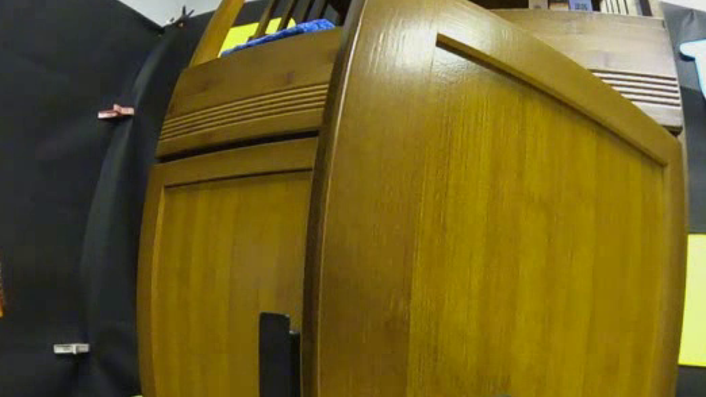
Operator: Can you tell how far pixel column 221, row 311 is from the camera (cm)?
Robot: about 42 cm
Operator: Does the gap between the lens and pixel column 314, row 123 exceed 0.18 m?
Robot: yes
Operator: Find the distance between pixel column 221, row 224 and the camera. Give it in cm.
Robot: about 44 cm
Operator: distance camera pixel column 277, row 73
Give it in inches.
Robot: about 18 in
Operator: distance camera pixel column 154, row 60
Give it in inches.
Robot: about 49 in
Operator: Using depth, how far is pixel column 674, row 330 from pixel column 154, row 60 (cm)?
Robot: about 150 cm
